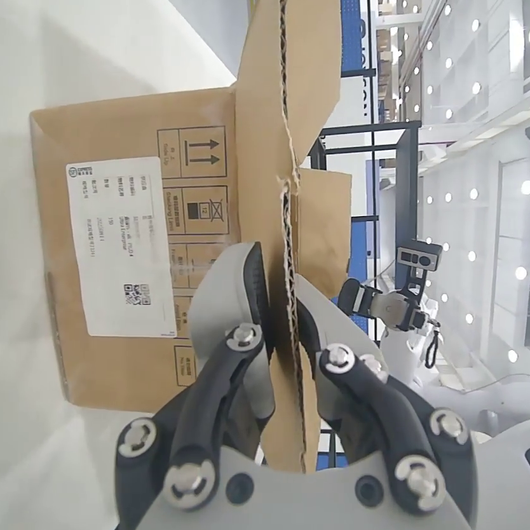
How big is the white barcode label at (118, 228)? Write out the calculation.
Physical size ≈ 12.4 cm
Edge pixels: (112, 160), (129, 336)
Apparent size = sqrt((129 - 112)^2 + (336 - 160)^2) = 177 px
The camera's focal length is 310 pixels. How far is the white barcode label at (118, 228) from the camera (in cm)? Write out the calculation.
Depth = focal length * physical size / apparent size = 310 * 12.4 / 177 = 21.7 cm
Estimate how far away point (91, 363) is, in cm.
22.9
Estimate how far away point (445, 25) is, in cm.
523.7
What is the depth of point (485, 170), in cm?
564.4
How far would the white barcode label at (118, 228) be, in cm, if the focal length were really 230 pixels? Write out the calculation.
Depth = focal length * physical size / apparent size = 230 * 12.4 / 177 = 16.1 cm
